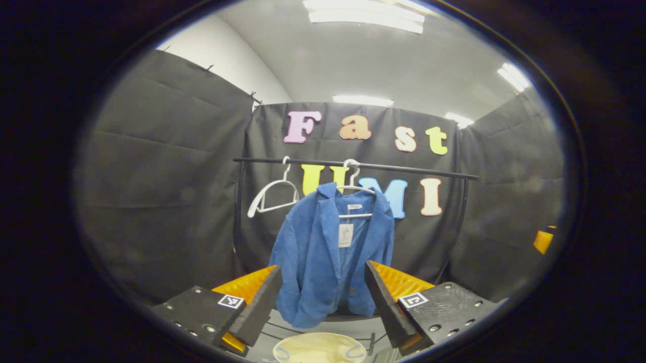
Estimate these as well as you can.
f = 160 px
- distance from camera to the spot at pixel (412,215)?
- About 39.0 inches
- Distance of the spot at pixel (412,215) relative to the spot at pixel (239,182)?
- About 42.6 inches
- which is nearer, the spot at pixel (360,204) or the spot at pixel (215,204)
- The spot at pixel (360,204)
